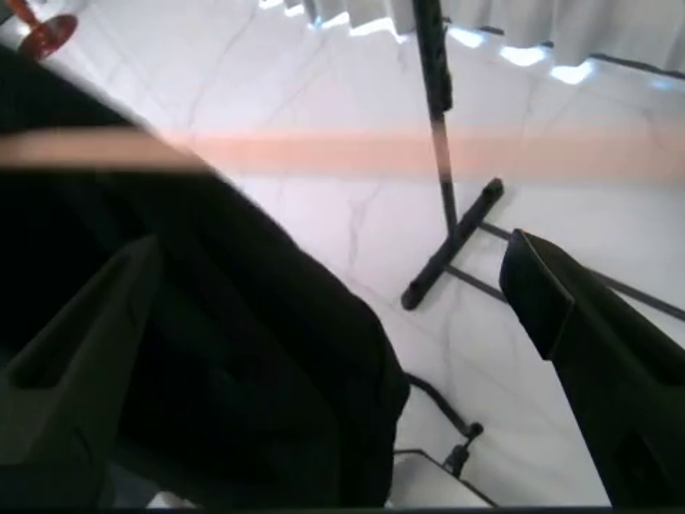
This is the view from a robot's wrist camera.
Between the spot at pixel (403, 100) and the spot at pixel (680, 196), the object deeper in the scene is the spot at pixel (403, 100).
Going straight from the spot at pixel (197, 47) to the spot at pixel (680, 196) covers 6 ft.
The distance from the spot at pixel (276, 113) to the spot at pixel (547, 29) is 3 ft.
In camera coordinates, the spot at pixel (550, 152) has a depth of 4 ft.
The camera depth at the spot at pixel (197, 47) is 7 ft.
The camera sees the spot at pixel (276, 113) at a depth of 5 ft.
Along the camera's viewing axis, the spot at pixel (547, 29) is 5 ft out.
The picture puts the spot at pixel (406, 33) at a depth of 5 ft.
